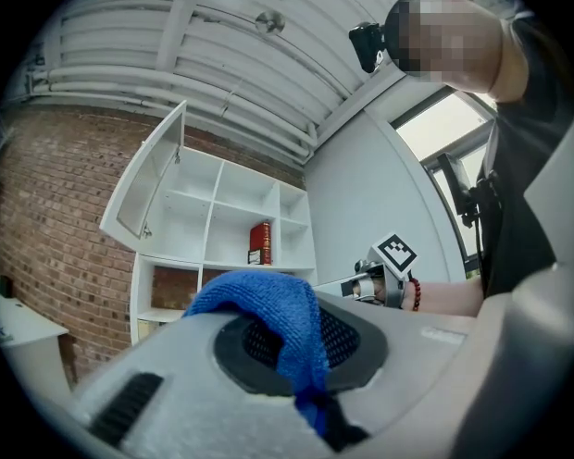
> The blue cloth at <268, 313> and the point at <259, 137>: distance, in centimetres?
Roughly 159.3 centimetres.
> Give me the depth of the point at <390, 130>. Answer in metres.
The point at <390, 130> sits about 0.867 metres away.
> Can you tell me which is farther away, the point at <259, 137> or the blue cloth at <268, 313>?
Looks like the point at <259, 137>.
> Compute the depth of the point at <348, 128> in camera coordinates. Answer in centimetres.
It's roughly 125.2 centimetres from the lens.
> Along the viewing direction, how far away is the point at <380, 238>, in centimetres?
That's 89.3 centimetres.
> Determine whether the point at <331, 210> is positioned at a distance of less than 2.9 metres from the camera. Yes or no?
Yes
